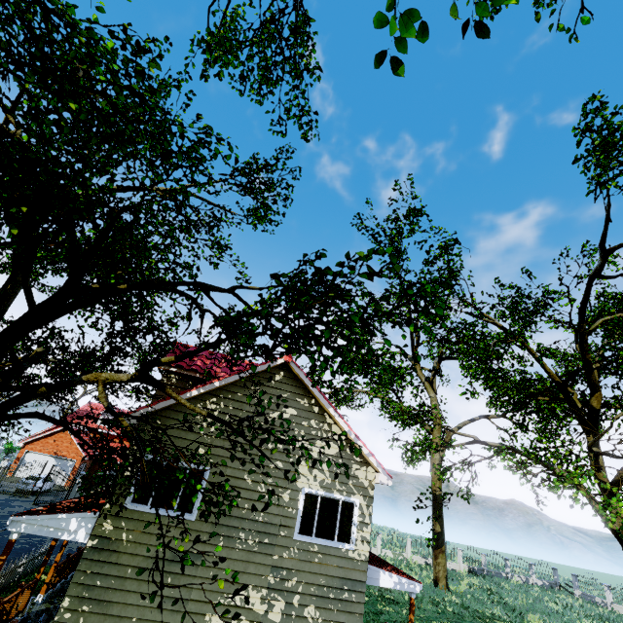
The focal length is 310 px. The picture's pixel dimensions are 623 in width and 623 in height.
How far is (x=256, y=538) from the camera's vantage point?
926cm

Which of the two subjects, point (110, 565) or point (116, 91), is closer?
point (116, 91)

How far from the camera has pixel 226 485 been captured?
14.6 ft

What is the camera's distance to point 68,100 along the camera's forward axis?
5691 mm

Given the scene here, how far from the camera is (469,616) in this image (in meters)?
20.1

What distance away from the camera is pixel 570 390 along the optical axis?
18766 millimetres

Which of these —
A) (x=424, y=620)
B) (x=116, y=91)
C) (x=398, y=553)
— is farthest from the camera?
(x=398, y=553)

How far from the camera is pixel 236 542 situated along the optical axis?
9094mm

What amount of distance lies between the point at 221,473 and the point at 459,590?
3167 centimetres

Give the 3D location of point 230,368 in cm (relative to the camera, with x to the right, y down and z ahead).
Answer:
(-260, 182, 997)

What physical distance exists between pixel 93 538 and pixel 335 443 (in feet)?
24.0

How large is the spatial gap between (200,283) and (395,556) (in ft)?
120

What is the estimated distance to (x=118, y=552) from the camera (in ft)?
27.4

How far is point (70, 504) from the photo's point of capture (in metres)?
9.91

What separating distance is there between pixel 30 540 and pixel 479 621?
26929 millimetres

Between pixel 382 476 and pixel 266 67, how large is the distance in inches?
793

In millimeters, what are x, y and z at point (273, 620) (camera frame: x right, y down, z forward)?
(-1061, 8527, 8594)

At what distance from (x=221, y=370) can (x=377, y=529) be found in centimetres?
5905

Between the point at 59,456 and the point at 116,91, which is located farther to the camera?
the point at 59,456

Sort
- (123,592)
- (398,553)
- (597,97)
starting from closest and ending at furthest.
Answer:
(123,592), (597,97), (398,553)

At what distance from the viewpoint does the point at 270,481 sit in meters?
9.98

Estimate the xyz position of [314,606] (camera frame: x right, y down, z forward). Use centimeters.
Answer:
(10, 851, 897)
